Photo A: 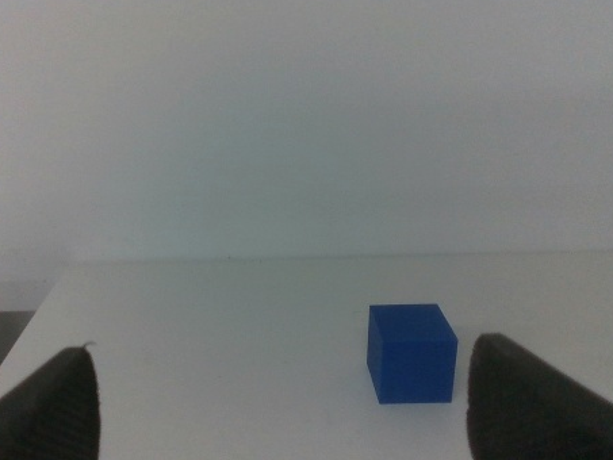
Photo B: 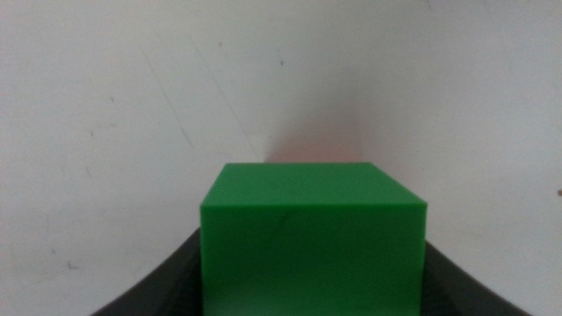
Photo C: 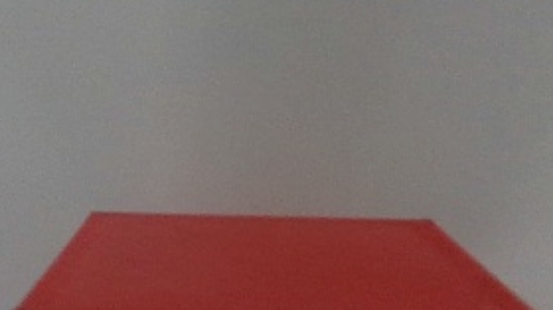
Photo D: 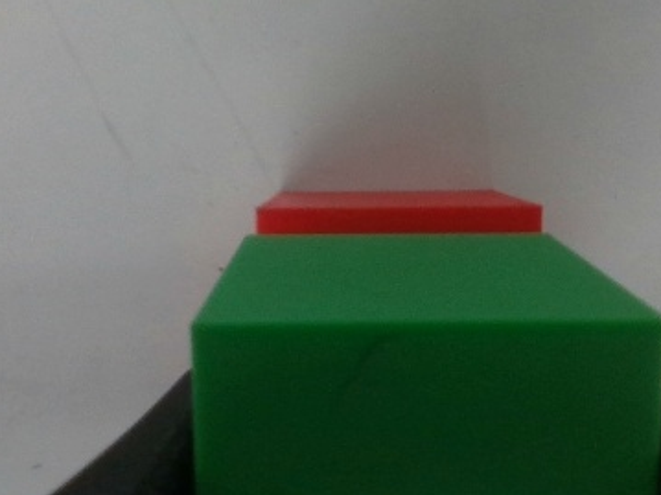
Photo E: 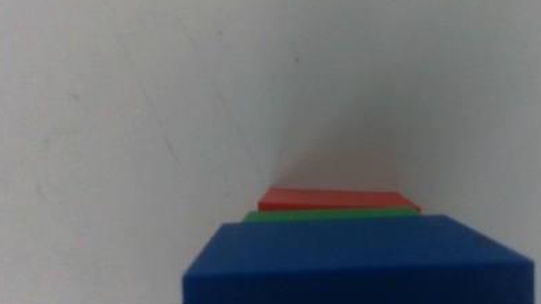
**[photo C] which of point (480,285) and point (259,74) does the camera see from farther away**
It's point (259,74).

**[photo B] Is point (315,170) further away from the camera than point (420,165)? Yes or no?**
no

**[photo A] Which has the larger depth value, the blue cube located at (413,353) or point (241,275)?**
The more distant is point (241,275).

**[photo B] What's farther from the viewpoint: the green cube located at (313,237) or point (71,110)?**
point (71,110)

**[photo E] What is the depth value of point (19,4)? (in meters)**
Somewhere near 0.237 metres.

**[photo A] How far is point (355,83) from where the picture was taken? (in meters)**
Depth: 0.595 metres.

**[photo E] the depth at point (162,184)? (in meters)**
That's 0.237 metres.

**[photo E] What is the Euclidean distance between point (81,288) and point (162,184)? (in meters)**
About 0.051 metres apart.

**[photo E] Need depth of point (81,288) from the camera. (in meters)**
The camera is 0.241 metres from point (81,288).

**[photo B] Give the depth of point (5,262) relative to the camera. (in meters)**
About 0.201 metres from the camera.

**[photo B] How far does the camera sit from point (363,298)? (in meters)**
Estimated at 0.100 metres.

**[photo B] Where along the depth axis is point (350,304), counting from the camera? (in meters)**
Looks like 0.100 metres.

